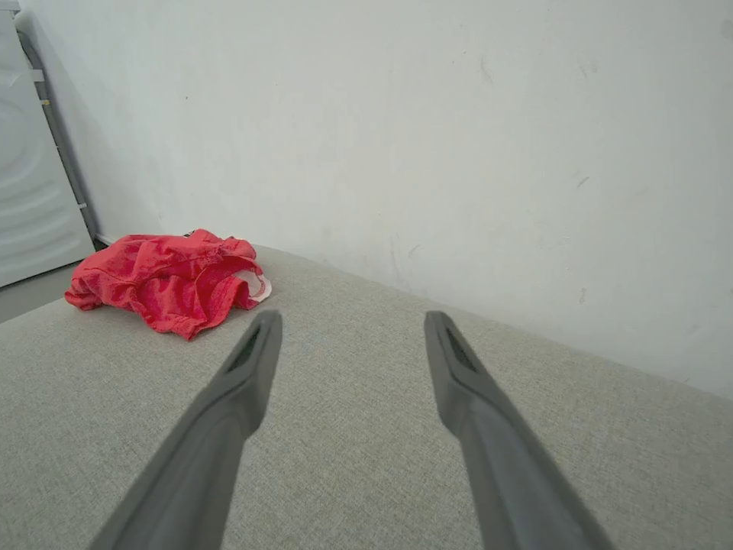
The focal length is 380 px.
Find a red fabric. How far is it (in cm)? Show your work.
Position in the image: (162, 276)
Edges: (153, 328), (177, 236)
Size in pixels = √((177 - 153)² + (328 - 236)²) = 95 px
Actual size ≈ 9.9 cm
Distance = focal length · actual size / size in pixels = 380 · 9.9 / 95 = 39.6 cm
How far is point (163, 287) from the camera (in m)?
0.37
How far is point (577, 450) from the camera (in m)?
0.23
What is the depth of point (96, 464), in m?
0.23
